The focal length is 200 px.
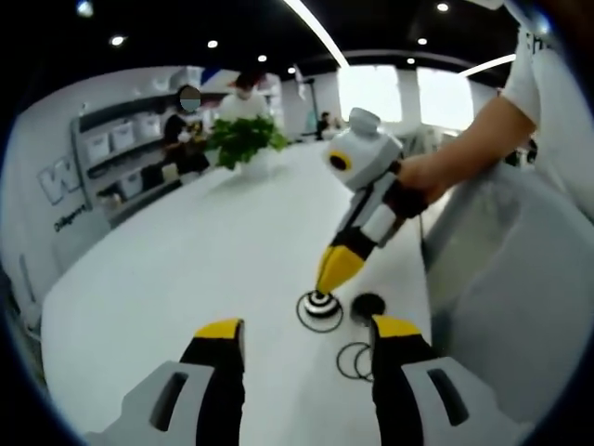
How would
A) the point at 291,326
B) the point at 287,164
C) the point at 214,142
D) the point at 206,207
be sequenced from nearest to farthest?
the point at 291,326
the point at 206,207
the point at 214,142
the point at 287,164

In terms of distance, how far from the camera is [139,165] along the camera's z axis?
68.93 inches

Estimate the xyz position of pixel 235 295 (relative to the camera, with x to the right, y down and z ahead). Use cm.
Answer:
(-10.0, 10.0, 26.9)

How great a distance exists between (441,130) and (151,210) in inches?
198.89

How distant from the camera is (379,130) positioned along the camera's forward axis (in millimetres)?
180

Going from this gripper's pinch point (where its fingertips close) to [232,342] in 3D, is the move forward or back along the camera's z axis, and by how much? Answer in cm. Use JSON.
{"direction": "back", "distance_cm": 3.7}

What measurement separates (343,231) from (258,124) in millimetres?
705

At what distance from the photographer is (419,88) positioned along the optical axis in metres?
3.10

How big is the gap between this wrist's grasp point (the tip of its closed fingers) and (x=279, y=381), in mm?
108

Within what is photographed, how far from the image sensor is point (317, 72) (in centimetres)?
375.6

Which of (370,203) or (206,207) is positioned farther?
(206,207)

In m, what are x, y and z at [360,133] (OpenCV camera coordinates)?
(0.061, -0.098, 0.182)

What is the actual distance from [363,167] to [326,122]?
13.441ft

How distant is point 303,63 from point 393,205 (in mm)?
5368

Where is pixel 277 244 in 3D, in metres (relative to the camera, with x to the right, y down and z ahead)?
(-0.048, 0.033, 0.372)

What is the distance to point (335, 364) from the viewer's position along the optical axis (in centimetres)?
16.5

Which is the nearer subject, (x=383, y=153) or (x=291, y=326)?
(x=383, y=153)

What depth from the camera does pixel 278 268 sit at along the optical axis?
312 mm

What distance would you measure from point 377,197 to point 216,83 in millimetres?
3838

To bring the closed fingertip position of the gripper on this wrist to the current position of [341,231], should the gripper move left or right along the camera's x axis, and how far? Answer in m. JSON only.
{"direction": "right", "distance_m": 0.039}

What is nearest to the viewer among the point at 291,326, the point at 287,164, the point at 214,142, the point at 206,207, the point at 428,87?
the point at 291,326

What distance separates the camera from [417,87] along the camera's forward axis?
3109 mm

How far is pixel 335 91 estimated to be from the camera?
12.775ft

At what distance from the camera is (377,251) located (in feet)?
1.02

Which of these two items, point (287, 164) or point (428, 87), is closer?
point (287, 164)

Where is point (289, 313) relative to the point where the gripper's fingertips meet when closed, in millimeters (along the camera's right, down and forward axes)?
(-20, 50, 116)

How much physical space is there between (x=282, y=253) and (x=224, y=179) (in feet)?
2.51
